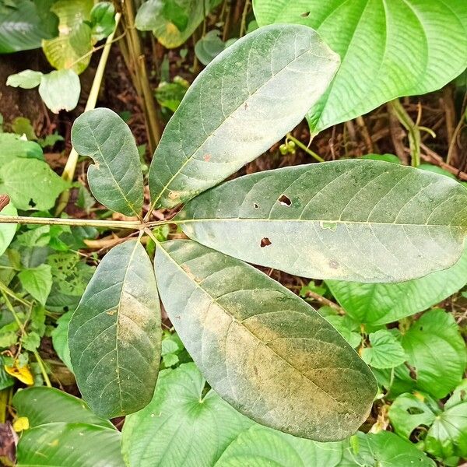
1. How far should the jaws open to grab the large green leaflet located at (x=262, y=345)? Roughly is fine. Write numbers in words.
six centimetres
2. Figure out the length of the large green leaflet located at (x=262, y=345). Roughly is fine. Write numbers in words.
thirteen centimetres
